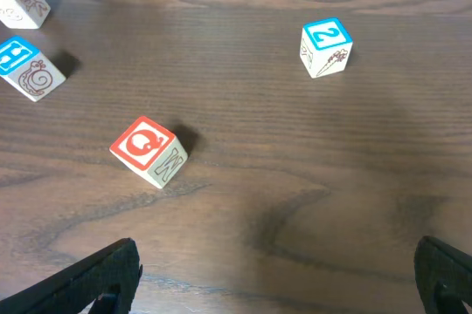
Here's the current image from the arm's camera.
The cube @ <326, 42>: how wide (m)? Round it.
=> Approximately 0.04 m.
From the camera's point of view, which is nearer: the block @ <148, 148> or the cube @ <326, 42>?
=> I'd say the block.
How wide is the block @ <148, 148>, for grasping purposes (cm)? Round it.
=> Around 4 cm, I'd say.
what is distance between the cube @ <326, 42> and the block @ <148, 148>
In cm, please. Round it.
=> Roughly 14 cm.
